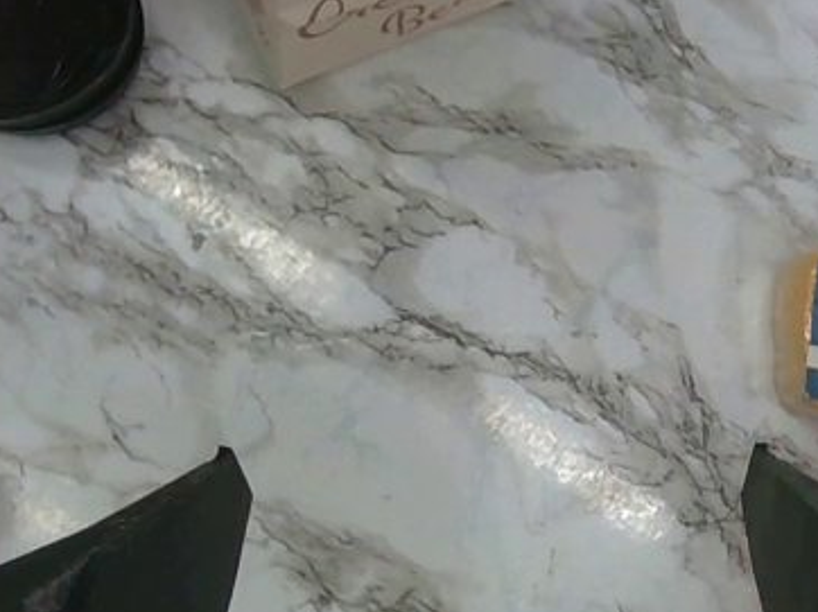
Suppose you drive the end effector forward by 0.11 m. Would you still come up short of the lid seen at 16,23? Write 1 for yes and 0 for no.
1

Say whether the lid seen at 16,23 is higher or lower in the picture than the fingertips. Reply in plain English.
In the picture, the lid seen at 16,23 appears higher than the fingertips.

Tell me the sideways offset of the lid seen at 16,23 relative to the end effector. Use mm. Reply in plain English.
The lateral move that lines the hand up with the lid seen at 16,23 is 198 mm left.

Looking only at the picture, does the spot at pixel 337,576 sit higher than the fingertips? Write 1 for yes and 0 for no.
0.

